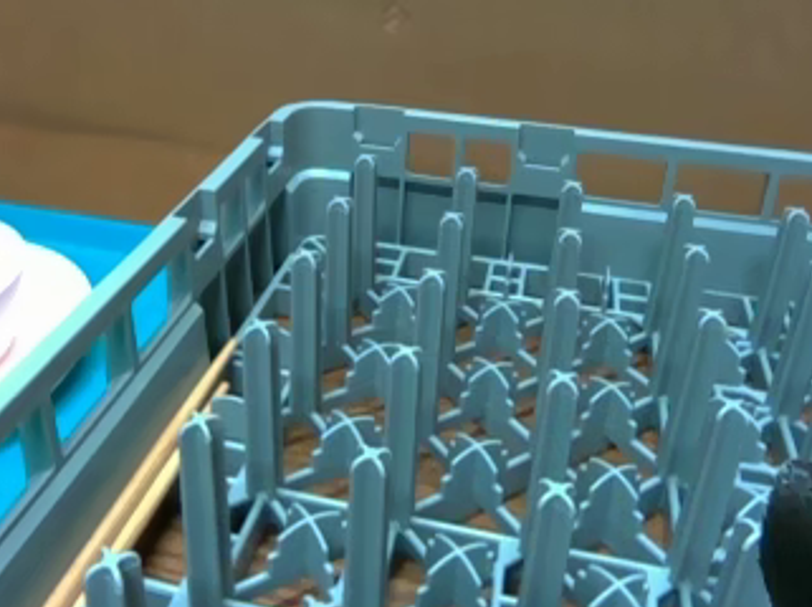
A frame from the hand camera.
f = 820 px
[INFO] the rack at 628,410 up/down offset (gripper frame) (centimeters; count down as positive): +16.0
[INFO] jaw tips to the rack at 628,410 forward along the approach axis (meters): 0.216
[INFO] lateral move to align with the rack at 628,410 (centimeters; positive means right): +11.2
